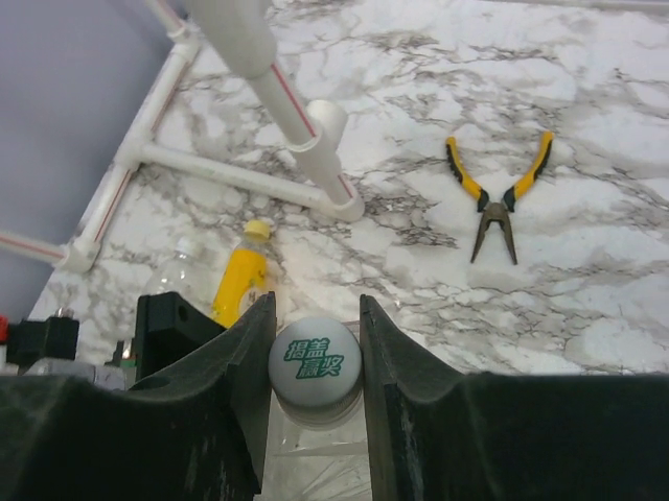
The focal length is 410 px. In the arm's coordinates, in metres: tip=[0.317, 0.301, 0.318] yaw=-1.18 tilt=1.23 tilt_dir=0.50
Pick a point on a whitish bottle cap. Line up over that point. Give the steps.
Whitish bottle cap: at (315, 354)
Where the gripper would land: (425, 367)
Gap right in the image ≈ 0.004 m
Gap up in the image ≈ -0.019 m (measured parallel to the ground, though from here the point appears above the landing spot)
Image right, in the arm's axes = (cos(yaw), sin(yaw)) = (cos(-1.18), sin(-1.18)) = (0.381, -0.925)
Image up, in the arm's axes = (-sin(yaw), cos(yaw)) = (0.925, 0.381)
Move = gap right × image right + gap up × image up = 0.004 × (0.381, -0.925) + (-0.019) × (0.925, 0.381) = (-0.016, -0.011) m
Target = tip + move = (0.317, 0.301) + (-0.016, -0.011) = (0.301, 0.290) m
Distance to move = √((-0.016)² + (-0.011)²) = 0.019 m
Already lined up (within 0.02 m)? 0.019 < 0.02, so yes
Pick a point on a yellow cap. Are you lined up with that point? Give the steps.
Yellow cap: at (256, 229)
Where the gripper would land: (425, 367)
Gap right in the image ≈ -0.182 m
Gap up in the image ≈ 0.165 m
Image right, in the arm's axes = (cos(yaw), sin(yaw)) = (cos(-1.18), sin(-1.18)) = (0.381, -0.925)
Image up, in the arm's axes = (-sin(yaw), cos(yaw)) = (0.925, 0.381)
Move = gap right × image right + gap up × image up = -0.182 × (0.381, -0.925) + 0.165 × (0.925, 0.381) = (0.083, 0.231) m
Target = tip + move = (0.317, 0.301) + (0.083, 0.231) = (0.400, 0.532) m
Distance to move = √(0.083² + 0.231²) = 0.245 m
Lined up (within 0.02 m)? 0.245 ≥ 0.02, so no
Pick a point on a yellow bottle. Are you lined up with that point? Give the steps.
Yellow bottle: at (243, 286)
Where the gripper would land: (425, 367)
Gap right in the image ≈ -0.181 m
Gap up in the image ≈ 0.088 m
Image right, in the arm's axes = (cos(yaw), sin(yaw)) = (cos(-1.18), sin(-1.18)) = (0.381, -0.925)
Image up, in the arm's axes = (-sin(yaw), cos(yaw)) = (0.925, 0.381)
Move = gap right × image right + gap up × image up = -0.181 × (0.381, -0.925) + 0.088 × (0.925, 0.381) = (0.012, 0.201) m
Target = tip + move = (0.317, 0.301) + (0.012, 0.201) = (0.329, 0.502) m
Distance to move = √(0.012² + 0.201²) = 0.201 m
Lined up (within 0.02 m)? 0.201 ≥ 0.02, so no
